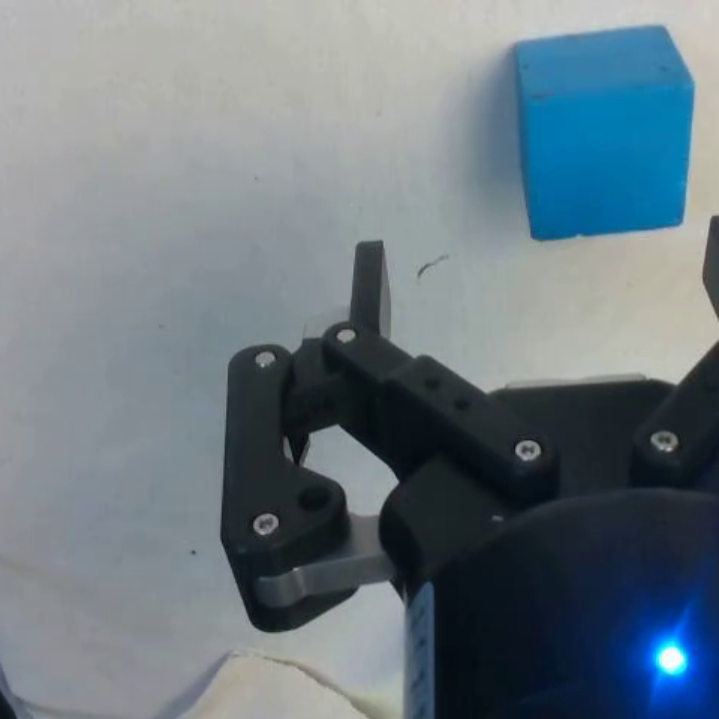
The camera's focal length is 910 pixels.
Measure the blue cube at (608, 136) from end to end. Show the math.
Actual size ≈ 6.9 cm
Edges: (598, 31), (618, 232)
Size in pixels = √((618 - 598)² + (232 - 31)²) = 202 px
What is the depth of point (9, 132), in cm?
33.3
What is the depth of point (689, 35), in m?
0.31
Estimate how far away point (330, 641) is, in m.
0.53
